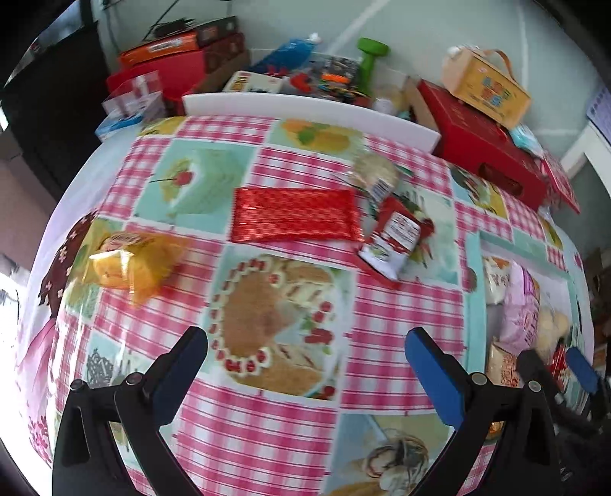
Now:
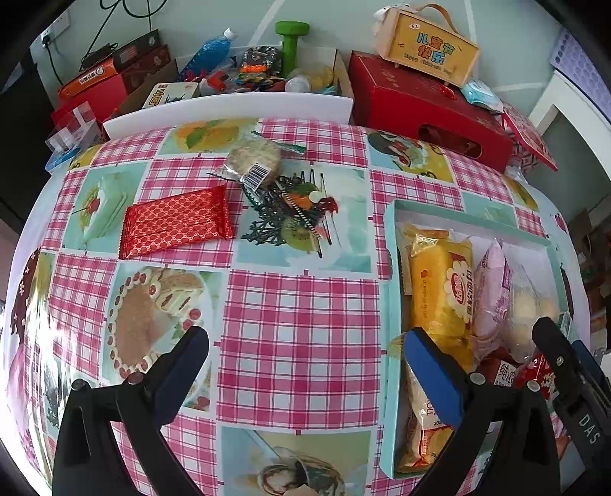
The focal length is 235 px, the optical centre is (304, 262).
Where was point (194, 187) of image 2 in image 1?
[315, 184]
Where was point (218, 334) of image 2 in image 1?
[349, 326]
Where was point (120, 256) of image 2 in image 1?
[231, 239]
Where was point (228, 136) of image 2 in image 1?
[342, 144]
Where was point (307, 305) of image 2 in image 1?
[419, 305]
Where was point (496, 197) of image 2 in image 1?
[534, 234]
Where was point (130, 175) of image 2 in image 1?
[233, 156]
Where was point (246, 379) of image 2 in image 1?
[371, 368]
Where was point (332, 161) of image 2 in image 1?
[427, 187]
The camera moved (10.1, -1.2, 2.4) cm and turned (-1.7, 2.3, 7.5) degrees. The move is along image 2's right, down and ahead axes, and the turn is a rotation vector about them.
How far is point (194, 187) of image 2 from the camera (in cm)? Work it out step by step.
In image 1: (315, 184)
Lens distortion: too large to triangulate
Depth ≈ 21.1 cm
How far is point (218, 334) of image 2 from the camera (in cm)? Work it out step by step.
In image 1: (349, 326)
Lens distortion: too large to triangulate
Depth ≈ 16.5 cm
